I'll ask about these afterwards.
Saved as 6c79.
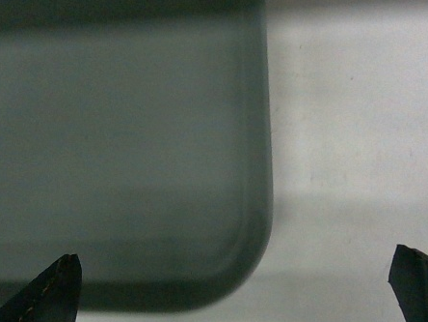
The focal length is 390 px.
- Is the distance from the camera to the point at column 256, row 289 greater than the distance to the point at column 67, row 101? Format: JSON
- {"estimate": false}
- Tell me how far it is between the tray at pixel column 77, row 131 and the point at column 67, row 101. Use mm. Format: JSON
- {"estimate_mm": 13}
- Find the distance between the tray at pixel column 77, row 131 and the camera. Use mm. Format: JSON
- {"estimate_mm": 161}
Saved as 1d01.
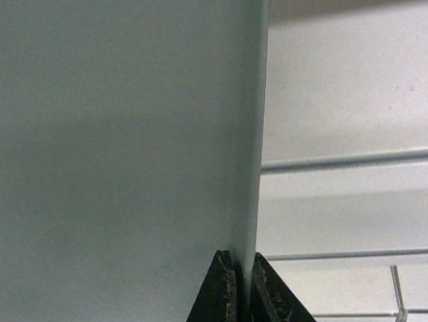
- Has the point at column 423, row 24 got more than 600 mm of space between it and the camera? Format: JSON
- {"estimate": false}
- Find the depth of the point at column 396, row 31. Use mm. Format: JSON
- {"estimate_mm": 303}
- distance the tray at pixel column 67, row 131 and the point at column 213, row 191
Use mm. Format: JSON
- {"estimate_mm": 56}
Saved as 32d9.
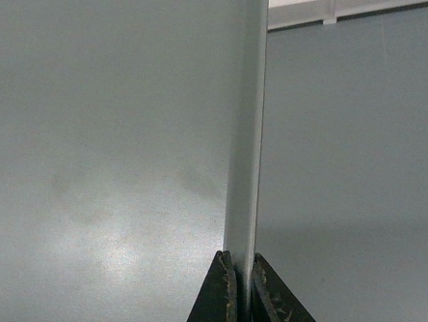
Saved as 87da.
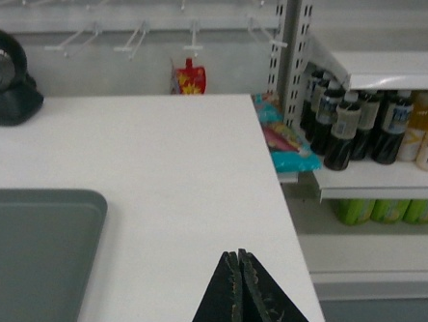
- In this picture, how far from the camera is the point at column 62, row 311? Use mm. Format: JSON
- {"estimate_mm": 309}
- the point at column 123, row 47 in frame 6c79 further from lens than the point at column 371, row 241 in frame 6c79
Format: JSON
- {"estimate": true}
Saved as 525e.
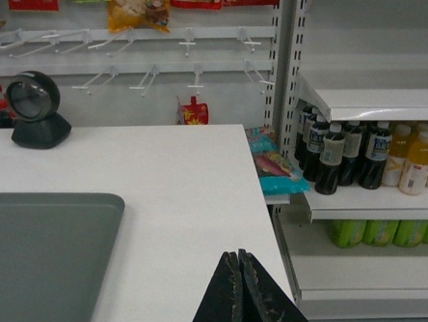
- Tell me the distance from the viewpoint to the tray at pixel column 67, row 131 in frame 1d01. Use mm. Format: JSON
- {"estimate_mm": 130}
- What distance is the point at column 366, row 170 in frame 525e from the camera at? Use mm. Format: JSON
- {"estimate_mm": 1127}
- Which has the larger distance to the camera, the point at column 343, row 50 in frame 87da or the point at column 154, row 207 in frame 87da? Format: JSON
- {"estimate": "point at column 343, row 50 in frame 87da"}
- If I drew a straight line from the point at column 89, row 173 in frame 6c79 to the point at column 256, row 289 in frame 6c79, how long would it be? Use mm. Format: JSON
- {"estimate_mm": 83}
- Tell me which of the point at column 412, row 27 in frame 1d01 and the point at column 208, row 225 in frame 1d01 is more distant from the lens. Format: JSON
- {"estimate": "point at column 412, row 27 in frame 1d01"}
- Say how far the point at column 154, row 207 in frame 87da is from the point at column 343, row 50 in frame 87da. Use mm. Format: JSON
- {"estimate_mm": 679}
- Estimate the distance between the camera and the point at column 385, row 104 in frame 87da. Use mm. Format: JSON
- {"estimate_mm": 981}
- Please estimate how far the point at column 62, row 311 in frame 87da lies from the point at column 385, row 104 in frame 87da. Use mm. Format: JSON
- {"estimate_mm": 909}
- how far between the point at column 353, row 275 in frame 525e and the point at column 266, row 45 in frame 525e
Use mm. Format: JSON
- {"estimate_mm": 752}
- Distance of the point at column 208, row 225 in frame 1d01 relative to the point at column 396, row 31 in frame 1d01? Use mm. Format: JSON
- {"estimate_mm": 266}
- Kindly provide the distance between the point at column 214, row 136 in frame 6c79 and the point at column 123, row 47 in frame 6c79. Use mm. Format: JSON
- {"estimate_mm": 58}
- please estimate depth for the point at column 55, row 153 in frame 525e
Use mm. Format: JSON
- {"estimate_mm": 687}
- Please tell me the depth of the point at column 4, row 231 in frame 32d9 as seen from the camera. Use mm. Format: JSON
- {"estimate_mm": 118}
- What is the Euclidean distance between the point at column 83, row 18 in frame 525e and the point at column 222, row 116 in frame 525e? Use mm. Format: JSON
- {"estimate_mm": 504}
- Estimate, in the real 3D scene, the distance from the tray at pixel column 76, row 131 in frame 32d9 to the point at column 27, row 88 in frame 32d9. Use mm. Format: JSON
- {"estimate_mm": 30}
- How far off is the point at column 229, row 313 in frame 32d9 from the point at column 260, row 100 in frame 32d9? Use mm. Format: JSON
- {"estimate_mm": 65}
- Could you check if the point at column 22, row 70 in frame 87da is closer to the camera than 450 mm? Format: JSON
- {"estimate": false}
